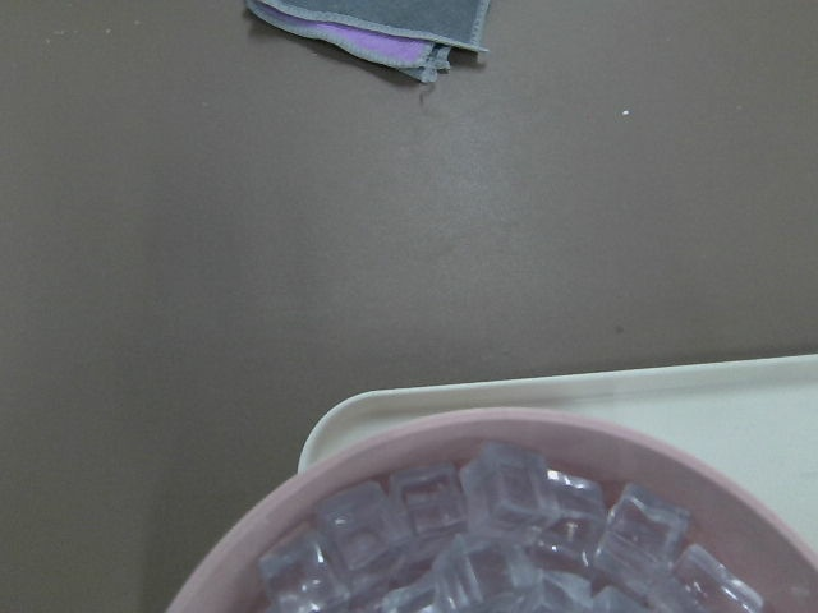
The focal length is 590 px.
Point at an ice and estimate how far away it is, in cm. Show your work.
Pixel: (640, 543)
Opposite edges: (617, 586), (661, 498)
Size in the image = √((661 - 617)² + (586 - 498)²) = 98 px
Actual size ≈ 3.0 cm
Depth = focal length · actual size / size in the image = 590 · 3.0 / 98 = 18.1 cm
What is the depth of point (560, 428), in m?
0.175
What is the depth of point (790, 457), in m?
0.258
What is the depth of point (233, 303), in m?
0.282
